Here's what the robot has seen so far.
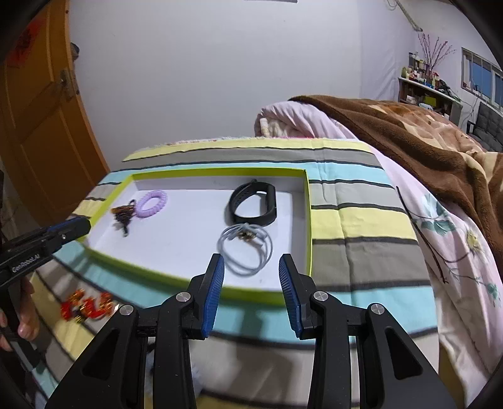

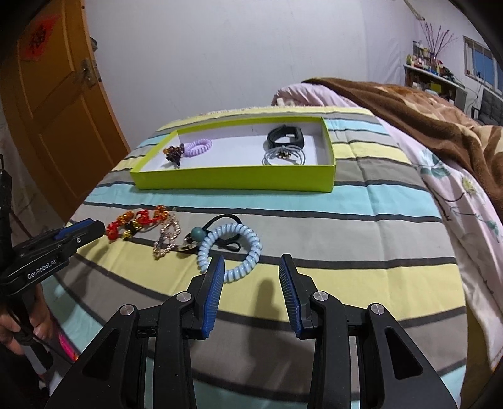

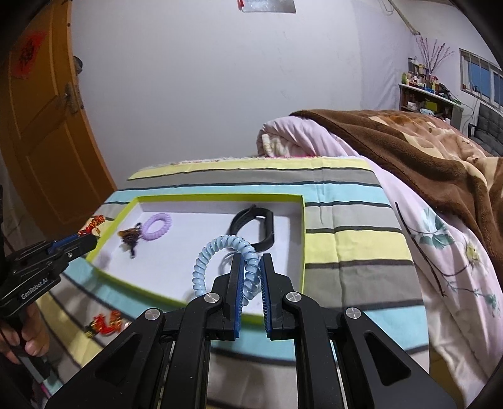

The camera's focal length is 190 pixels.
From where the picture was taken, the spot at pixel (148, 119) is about 102.7 cm away.
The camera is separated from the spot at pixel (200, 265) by 13.6 cm.
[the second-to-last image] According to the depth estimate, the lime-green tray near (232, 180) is 21.3 cm from the camera.
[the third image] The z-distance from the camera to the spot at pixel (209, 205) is 27.4 cm.
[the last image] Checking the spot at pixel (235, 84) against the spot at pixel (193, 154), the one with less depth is the spot at pixel (235, 84).
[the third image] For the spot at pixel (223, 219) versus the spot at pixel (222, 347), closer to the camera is the spot at pixel (222, 347).
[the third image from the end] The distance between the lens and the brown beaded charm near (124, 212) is 22.3 cm.
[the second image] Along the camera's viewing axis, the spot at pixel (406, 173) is 18.9 cm out.
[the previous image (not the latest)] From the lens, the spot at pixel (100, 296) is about 14.3 cm away.
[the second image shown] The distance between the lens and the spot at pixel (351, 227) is 15.8 cm.
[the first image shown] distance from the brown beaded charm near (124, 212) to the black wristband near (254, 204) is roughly 17.7 cm
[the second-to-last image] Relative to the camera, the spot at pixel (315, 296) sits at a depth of 7.6 cm.
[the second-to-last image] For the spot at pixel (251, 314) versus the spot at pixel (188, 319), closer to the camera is the spot at pixel (188, 319).
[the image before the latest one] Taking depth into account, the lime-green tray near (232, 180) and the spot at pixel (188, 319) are 16.4 cm apart.
